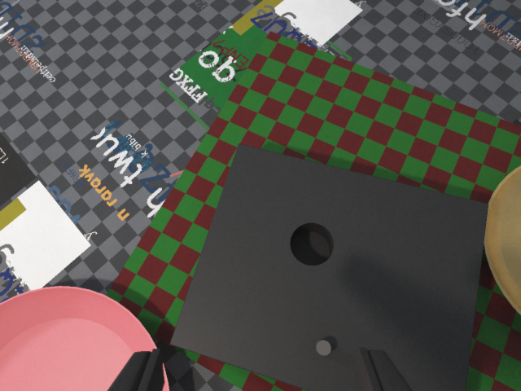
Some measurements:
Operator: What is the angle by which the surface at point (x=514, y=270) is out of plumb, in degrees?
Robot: 90
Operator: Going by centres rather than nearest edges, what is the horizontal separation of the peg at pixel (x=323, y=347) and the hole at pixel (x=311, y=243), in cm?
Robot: 6
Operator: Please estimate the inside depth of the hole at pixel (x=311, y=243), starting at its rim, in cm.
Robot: 2
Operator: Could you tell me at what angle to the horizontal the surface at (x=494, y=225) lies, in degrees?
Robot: 31
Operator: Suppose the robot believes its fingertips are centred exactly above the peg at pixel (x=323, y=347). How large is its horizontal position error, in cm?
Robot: 3
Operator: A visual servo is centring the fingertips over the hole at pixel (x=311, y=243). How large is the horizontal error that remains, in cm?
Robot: 6
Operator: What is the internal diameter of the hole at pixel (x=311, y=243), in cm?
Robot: 3
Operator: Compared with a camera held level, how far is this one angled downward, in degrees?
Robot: 71
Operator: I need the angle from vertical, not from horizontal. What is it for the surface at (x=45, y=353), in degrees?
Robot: 90
